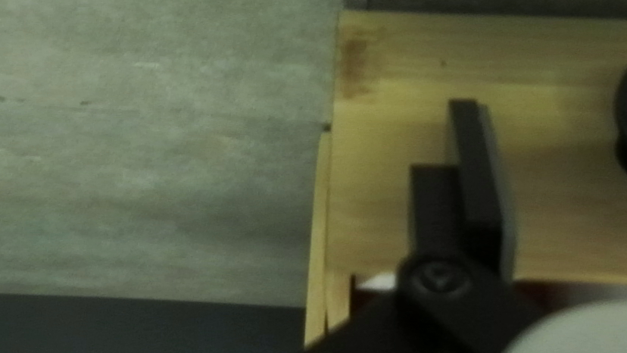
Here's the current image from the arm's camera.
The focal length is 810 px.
### Tell me the distance between the camera and the spot at pixel (437, 129). Use a full sentence.
The spot at pixel (437, 129) has a depth from the camera of 198 mm.

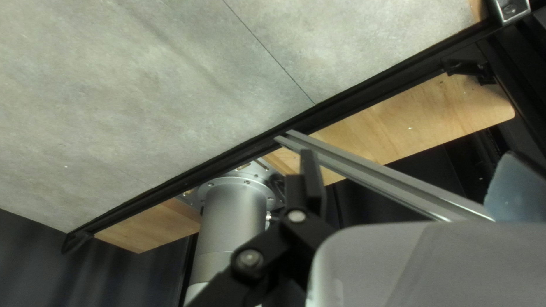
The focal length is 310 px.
### Tell me the distance between the camera and the spot at pixel (526, 267). Use a full sentence.
The spot at pixel (526, 267) has a depth from the camera of 69 mm.

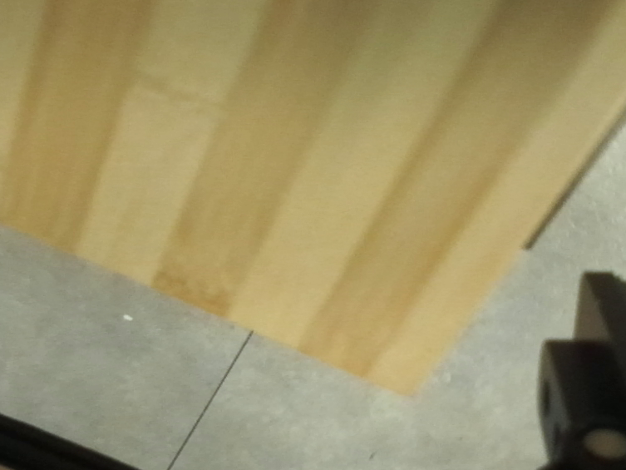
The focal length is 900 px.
### Tell me the distance between the camera and the spot at pixel (212, 383). Use a full sentence.
The spot at pixel (212, 383) has a depth from the camera of 478 mm.

